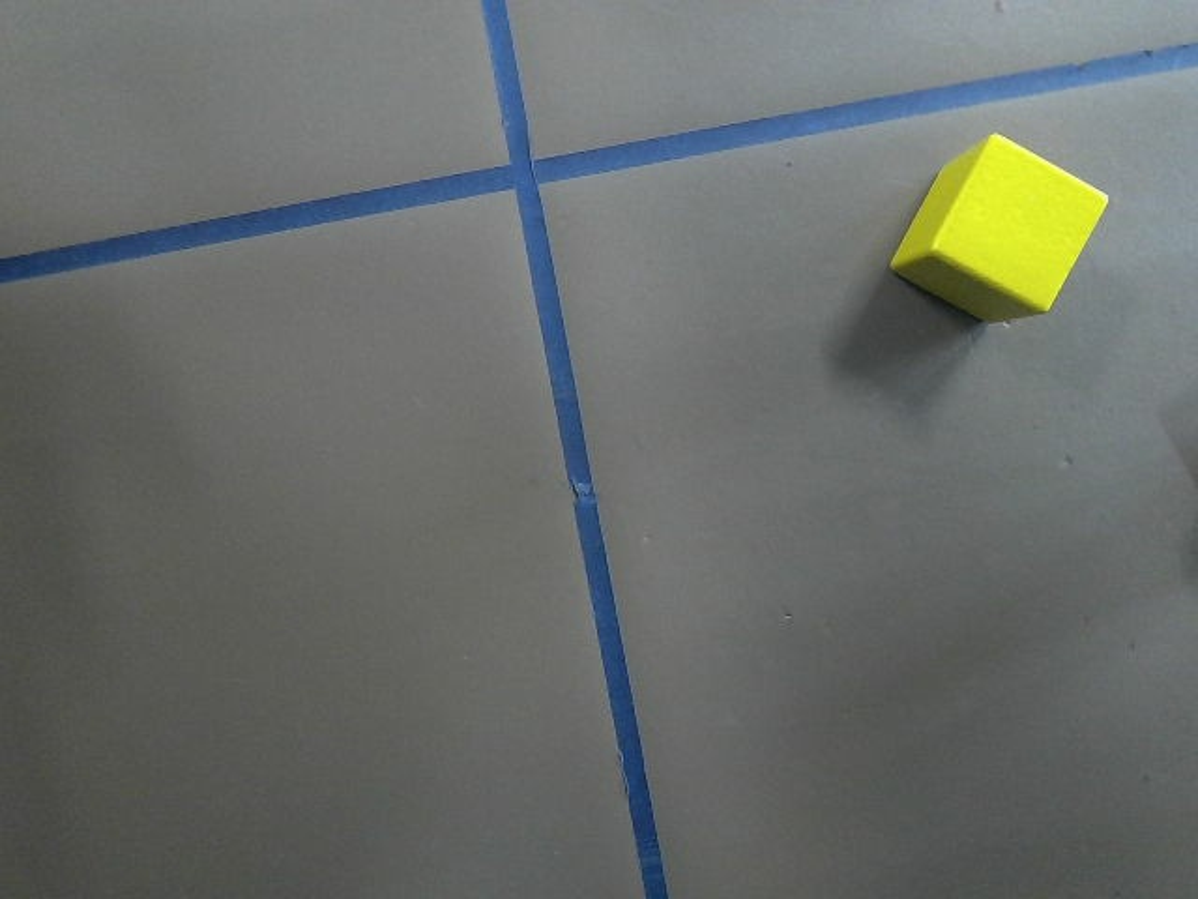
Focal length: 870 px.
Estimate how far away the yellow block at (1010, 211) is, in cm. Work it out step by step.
Physical size: about 6.1 cm
Endpoints: (959, 305), (1040, 158)
Apparent size = sqrt((1040 - 959)^2 + (305 - 158)^2) = 168 px
Depth = focal length * physical size / apparent size = 870 * 6.1 / 168 = 31.6 cm
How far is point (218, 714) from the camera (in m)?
0.37
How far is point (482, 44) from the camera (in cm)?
35.7
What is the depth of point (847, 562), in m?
0.37
